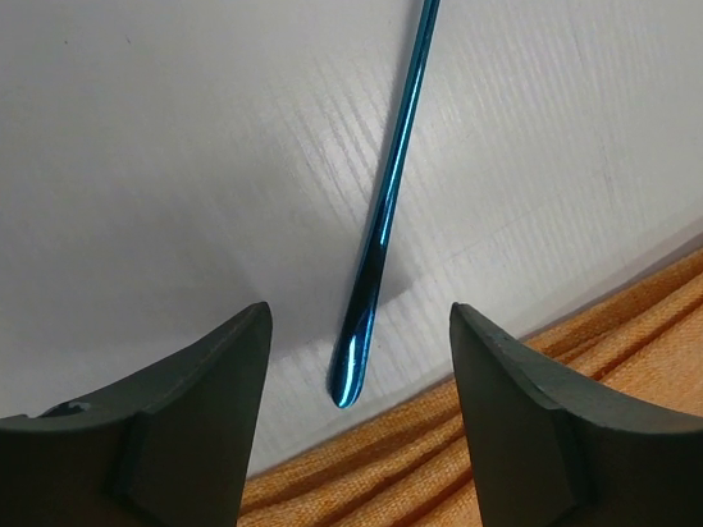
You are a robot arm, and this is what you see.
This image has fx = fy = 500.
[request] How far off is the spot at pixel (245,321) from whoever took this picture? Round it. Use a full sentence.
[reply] The distance from the camera to the spot at pixel (245,321) is 5 inches.
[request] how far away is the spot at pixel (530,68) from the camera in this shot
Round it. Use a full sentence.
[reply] In camera coordinates, the spot at pixel (530,68) has a depth of 6 inches.
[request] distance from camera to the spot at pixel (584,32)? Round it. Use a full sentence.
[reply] Seen from the camera, the spot at pixel (584,32) lies at a depth of 6 inches.
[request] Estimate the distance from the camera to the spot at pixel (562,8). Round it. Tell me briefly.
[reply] The depth at the spot at pixel (562,8) is 6 inches.
